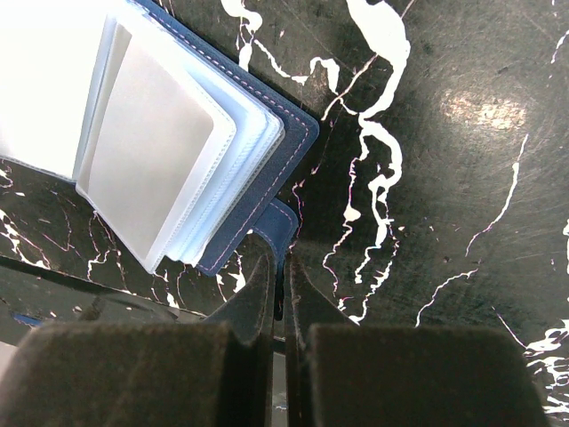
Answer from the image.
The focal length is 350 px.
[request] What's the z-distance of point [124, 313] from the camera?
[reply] 25.6 centimetres.
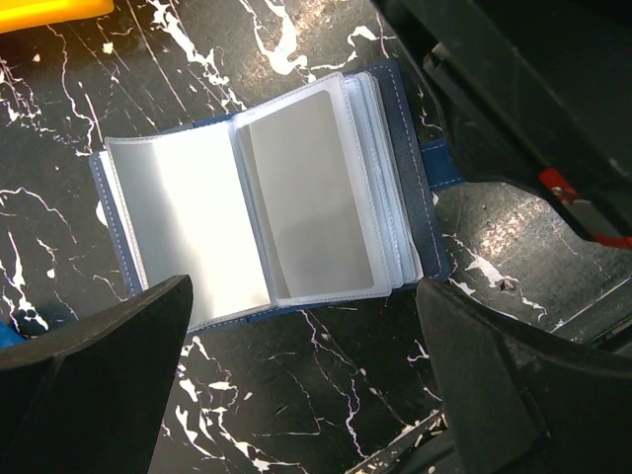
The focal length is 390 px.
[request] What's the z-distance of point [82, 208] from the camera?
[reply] 22.4 centimetres.
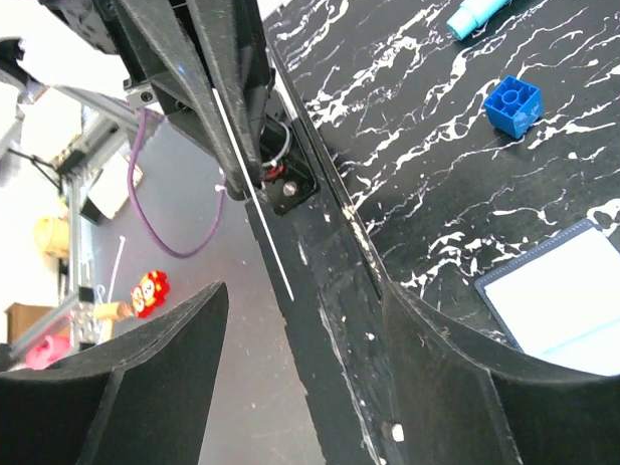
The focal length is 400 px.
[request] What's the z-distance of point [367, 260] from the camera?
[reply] 42.7 centimetres.
